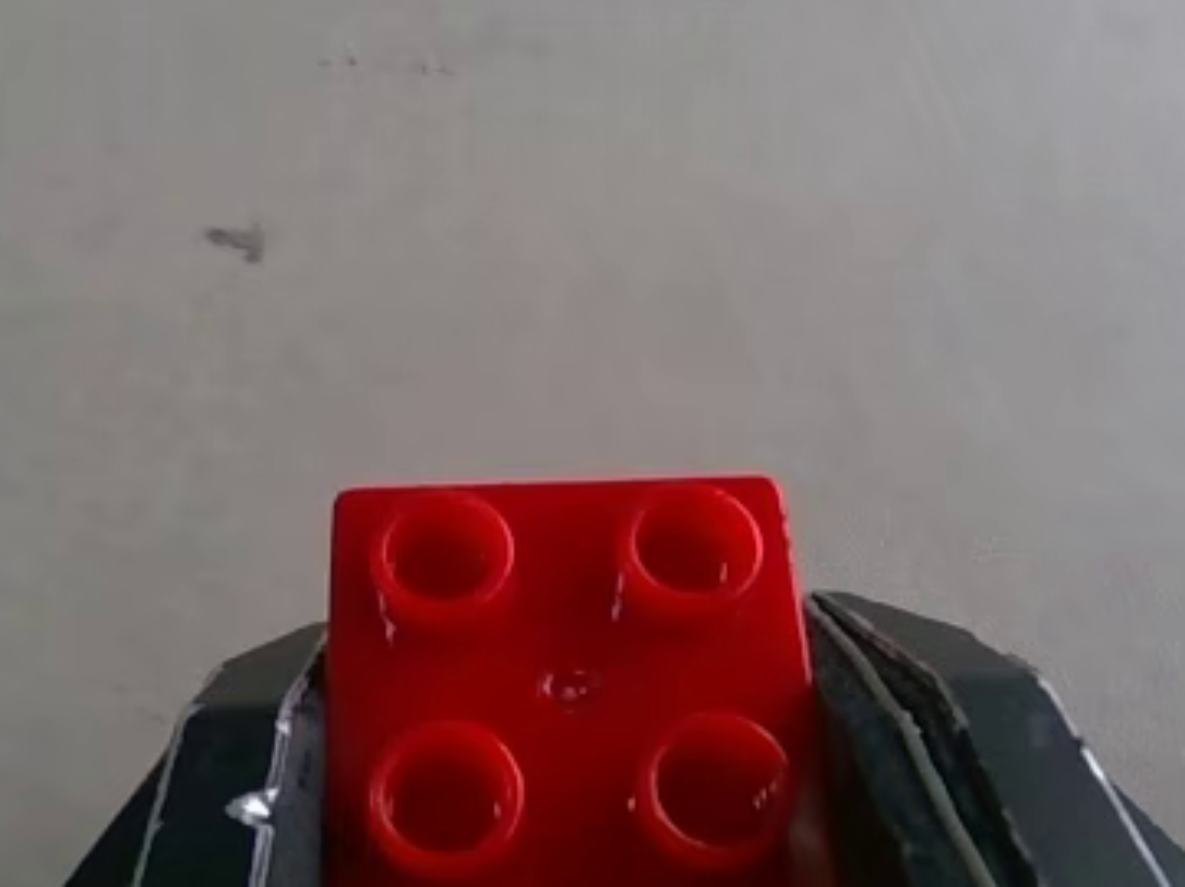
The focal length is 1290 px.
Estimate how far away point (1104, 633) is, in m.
0.136
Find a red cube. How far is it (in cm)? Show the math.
Pixel: (574, 692)
Endpoints: (330, 759), (821, 745)
Size in pixels = √((821 − 330)² + (759 − 745)²) = 491 px
Physical size ≈ 3.0 cm
Depth = focal length × physical size ÷ size in pixels = 1290 × 3.0 ÷ 491 = 7.9 cm
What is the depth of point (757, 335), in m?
0.157
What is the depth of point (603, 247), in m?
0.165
